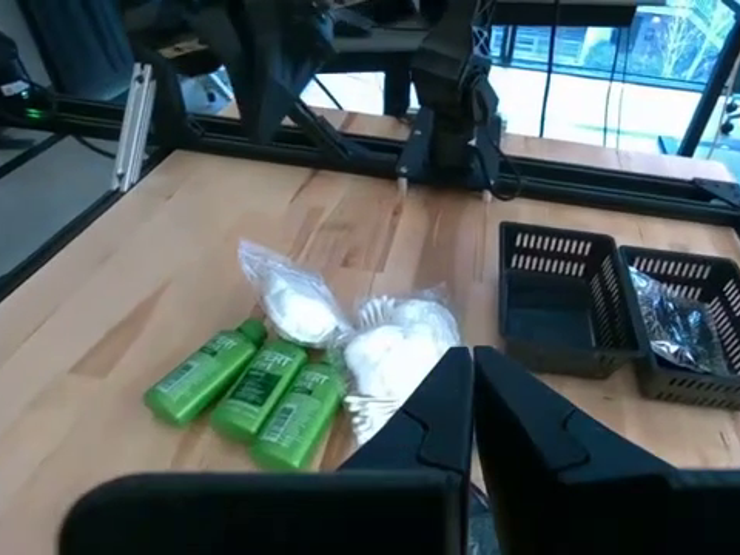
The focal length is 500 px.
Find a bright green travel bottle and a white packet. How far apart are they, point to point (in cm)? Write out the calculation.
Bright green travel bottle: pixel (289, 440), depth ≈ 32.9 cm
White packet: pixel (299, 302), depth ≈ 38.8 cm
Difference in the image plane ≈ 8.8 cm
Depth difference = 38.8 - 32.9 = 5.9 cm
Distance = sqrt(difference in the image plane^2 + depth difference^2) = sqrt(8.8^2 + 5.9^2) = 10.6 cm
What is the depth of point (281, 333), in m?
0.380
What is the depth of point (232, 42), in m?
0.288
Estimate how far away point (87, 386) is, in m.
0.374
